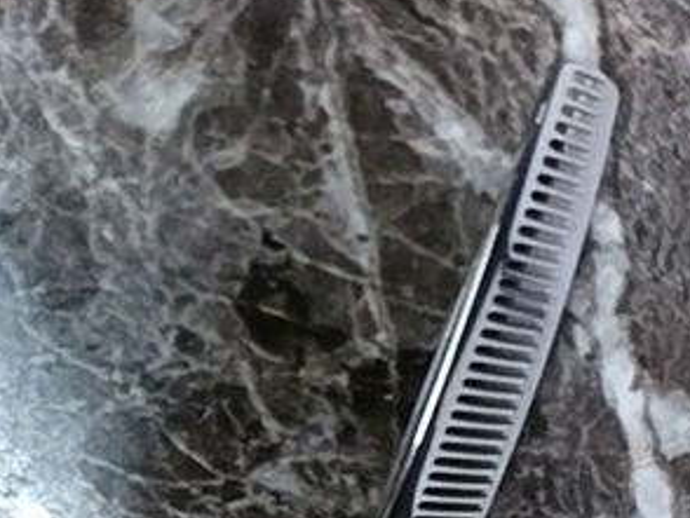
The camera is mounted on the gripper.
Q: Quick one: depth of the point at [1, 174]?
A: Around 8.4 centimetres
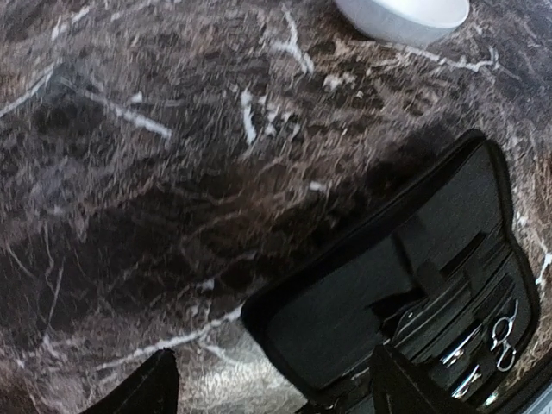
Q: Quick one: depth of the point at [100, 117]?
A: Around 18.5 centimetres
